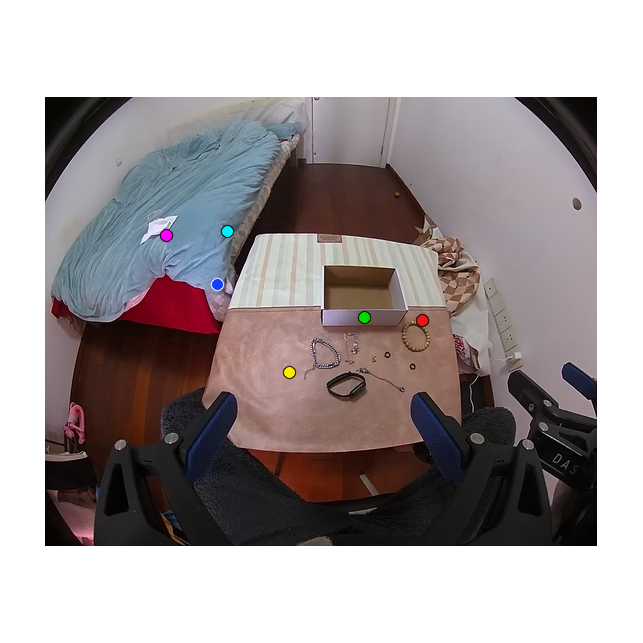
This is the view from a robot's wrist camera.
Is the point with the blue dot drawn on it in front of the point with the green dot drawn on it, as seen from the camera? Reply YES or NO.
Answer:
NO.
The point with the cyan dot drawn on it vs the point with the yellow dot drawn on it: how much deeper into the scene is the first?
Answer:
~9.5 cm.
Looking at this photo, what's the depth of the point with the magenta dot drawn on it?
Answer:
~41.2 cm.
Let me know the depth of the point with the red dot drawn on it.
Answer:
~49.0 cm.
